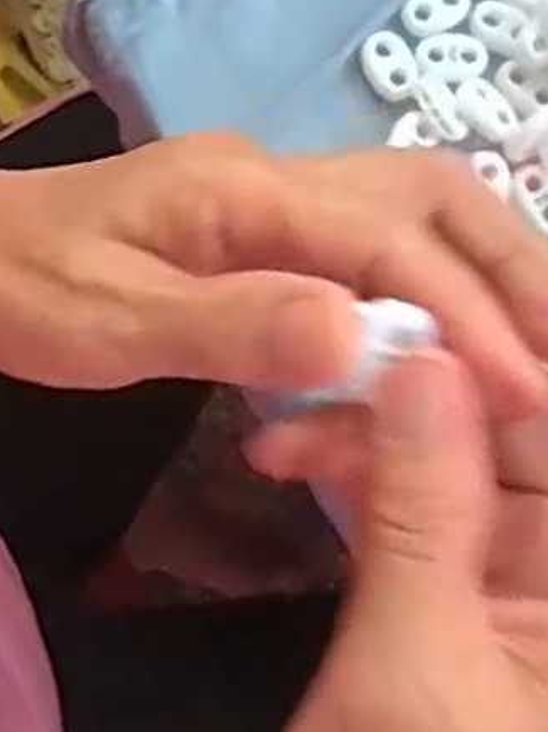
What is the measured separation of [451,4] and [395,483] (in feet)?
0.591

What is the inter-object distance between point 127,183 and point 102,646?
0.328m

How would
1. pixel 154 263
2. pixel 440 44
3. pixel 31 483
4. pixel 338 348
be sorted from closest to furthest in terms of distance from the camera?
pixel 338 348, pixel 154 263, pixel 440 44, pixel 31 483

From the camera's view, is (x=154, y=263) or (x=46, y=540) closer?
(x=154, y=263)

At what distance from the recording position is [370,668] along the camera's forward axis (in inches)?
8.33

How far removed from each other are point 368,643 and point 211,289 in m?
0.073

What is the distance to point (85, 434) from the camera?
51.2cm

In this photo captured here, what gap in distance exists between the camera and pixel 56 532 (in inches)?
20.29

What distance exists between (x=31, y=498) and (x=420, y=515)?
13.03 inches

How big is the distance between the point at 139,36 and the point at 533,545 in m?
0.201

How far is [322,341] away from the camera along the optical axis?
203 mm

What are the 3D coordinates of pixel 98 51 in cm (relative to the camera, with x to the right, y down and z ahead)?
(-5.8, -10.3, 34.2)

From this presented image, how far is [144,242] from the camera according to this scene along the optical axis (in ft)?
0.753

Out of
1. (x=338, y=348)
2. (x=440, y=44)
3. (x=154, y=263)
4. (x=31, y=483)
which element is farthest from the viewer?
(x=31, y=483)

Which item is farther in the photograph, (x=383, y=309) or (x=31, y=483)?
(x=31, y=483)

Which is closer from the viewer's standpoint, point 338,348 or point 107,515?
point 338,348

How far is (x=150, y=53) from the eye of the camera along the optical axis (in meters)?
0.338

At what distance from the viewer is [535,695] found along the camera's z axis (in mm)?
211

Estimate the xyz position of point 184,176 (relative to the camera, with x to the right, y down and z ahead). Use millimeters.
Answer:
(-19, -41, 229)

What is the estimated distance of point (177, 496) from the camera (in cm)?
81.0

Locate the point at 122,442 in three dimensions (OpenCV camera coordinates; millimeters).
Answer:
(-71, 34, 517)

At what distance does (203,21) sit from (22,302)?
14.8 centimetres

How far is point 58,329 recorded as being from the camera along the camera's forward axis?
0.742 feet
